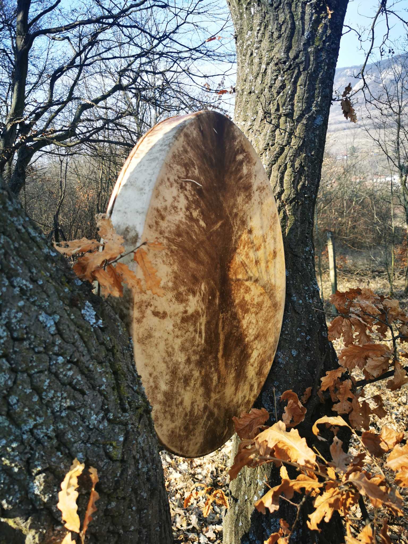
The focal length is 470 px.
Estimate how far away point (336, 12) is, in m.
1.095
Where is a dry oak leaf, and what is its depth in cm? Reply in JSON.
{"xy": [70, 496], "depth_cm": 51.6}
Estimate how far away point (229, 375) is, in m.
0.876
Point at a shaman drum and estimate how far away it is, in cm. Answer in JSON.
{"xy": [200, 277], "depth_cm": 79.4}
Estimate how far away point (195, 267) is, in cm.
78.5
